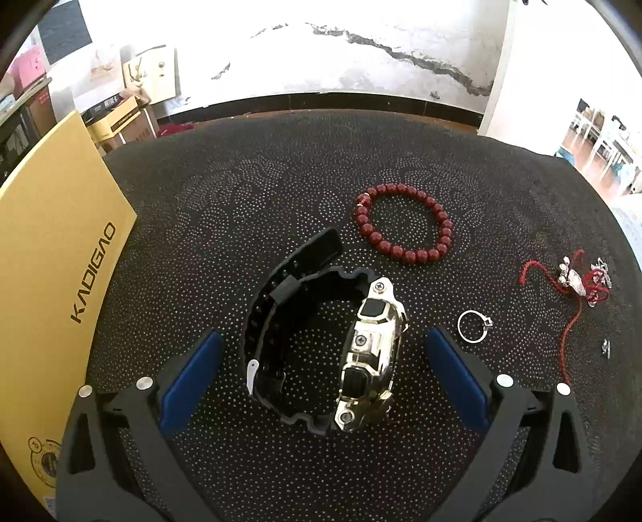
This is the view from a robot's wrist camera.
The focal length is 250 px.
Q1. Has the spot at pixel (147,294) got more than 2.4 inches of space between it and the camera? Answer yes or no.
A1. Yes

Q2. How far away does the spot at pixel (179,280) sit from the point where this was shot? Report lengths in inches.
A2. 5.2

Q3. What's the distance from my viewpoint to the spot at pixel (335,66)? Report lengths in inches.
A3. 39.7

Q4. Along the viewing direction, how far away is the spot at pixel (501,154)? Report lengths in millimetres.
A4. 215

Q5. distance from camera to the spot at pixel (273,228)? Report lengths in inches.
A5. 5.9

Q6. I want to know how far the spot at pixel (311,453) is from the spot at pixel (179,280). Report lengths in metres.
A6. 0.119

